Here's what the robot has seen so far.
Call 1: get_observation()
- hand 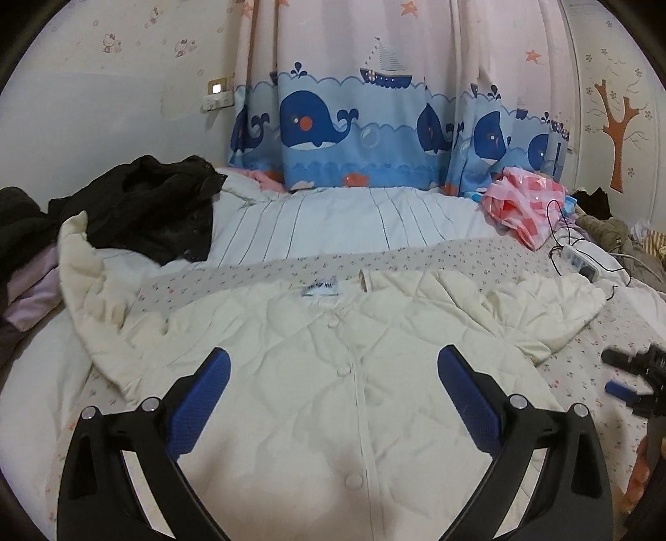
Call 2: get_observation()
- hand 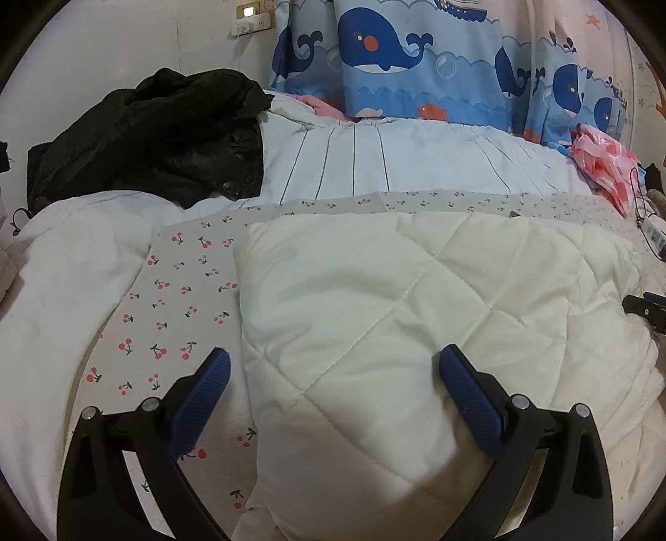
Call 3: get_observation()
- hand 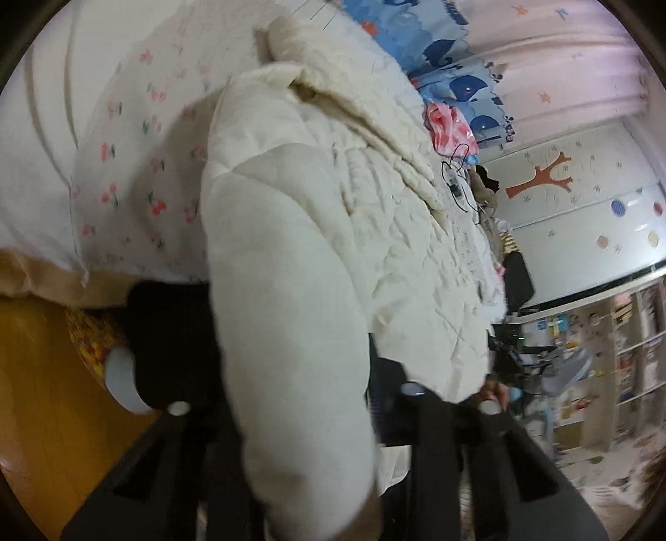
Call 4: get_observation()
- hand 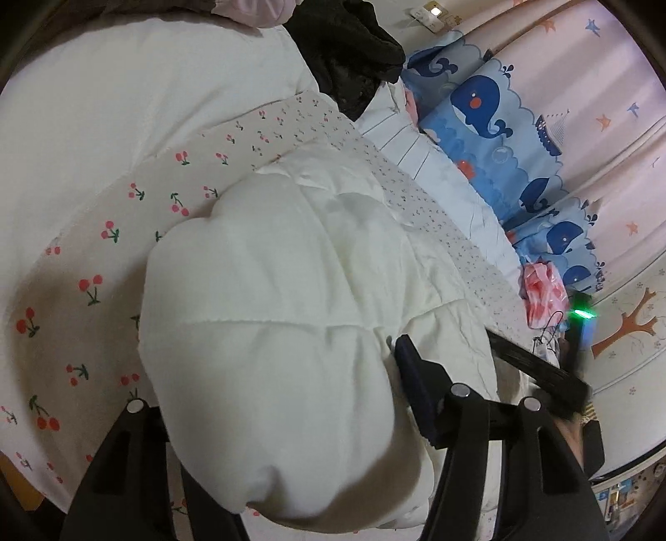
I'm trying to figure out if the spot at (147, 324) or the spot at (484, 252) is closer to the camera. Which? the spot at (147, 324)
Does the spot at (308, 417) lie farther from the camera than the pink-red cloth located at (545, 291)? no
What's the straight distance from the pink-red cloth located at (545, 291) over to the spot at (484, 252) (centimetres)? about 39.5 centimetres
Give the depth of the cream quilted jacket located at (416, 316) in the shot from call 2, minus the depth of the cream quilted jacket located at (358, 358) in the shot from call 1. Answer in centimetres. -17.3 centimetres
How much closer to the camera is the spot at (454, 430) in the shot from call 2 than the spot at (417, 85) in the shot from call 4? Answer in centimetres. 65.6 centimetres
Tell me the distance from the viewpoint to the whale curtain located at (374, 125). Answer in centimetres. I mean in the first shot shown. about 80.4 centimetres
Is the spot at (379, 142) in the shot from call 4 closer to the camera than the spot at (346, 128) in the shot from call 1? yes
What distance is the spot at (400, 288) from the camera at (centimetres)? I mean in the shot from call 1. about 42.1 centimetres
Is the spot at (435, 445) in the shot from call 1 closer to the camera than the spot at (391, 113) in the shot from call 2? yes
